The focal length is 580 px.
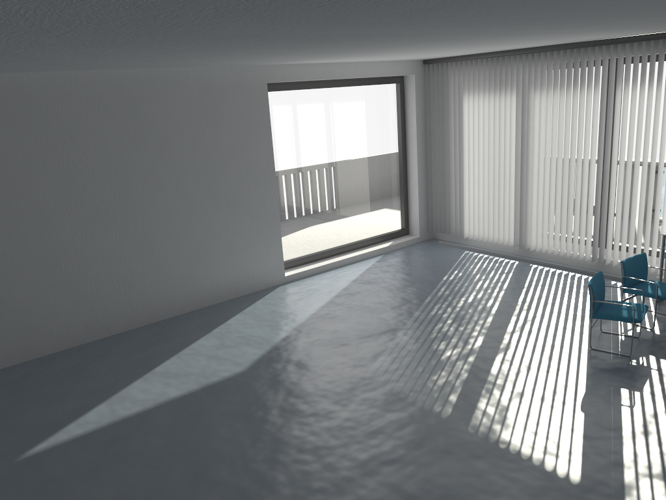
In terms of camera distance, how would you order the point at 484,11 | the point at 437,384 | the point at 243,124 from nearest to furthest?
1. the point at 484,11
2. the point at 437,384
3. the point at 243,124

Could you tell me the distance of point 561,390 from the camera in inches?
209

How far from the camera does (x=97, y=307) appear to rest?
714 centimetres

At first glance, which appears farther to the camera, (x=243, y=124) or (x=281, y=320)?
(x=243, y=124)

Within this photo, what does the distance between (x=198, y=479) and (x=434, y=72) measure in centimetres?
780

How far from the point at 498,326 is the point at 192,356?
140 inches

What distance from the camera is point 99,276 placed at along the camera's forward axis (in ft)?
23.3

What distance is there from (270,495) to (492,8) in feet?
11.8

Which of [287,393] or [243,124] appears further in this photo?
[243,124]

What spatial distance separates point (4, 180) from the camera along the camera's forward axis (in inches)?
247

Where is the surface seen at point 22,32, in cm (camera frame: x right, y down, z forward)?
(-167, -117, 310)

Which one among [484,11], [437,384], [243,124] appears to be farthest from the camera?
[243,124]

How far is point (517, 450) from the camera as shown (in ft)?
14.7

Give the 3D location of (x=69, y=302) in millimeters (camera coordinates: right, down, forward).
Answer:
(-3154, 628, 6914)

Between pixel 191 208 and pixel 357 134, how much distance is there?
3.36 metres

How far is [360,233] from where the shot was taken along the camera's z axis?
1013 centimetres

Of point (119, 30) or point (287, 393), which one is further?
point (287, 393)

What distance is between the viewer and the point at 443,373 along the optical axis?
18.9 ft

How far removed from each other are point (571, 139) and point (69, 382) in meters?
7.13

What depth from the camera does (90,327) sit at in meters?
7.12

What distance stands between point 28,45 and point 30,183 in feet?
10.2

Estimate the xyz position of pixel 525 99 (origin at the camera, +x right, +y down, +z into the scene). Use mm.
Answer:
(2898, -2262, 8667)

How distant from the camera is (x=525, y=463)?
4.33m
